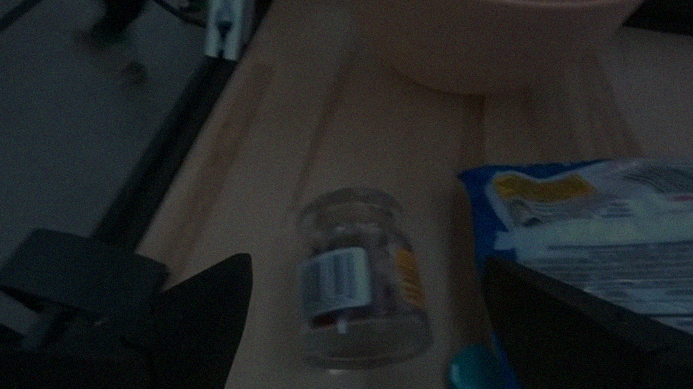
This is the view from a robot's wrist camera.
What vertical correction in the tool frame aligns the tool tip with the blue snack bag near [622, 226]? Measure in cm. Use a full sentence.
Measured in the wrist cam image, the blue snack bag near [622, 226]'s vertical distance from the end effector's aim line is 0.6 cm up.

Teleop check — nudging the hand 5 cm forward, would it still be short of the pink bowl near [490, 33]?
yes

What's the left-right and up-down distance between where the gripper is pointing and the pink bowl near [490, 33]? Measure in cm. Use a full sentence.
Along its own axes, the gripper should go toward the pink bowl near [490, 33] by 5.2 cm right and 6.4 cm up.

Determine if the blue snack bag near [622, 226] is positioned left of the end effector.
no

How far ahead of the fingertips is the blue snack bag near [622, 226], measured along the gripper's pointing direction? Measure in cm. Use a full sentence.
Along the tool axis, the blue snack bag near [622, 226] sits beyond the tool tip by 1.7 cm.

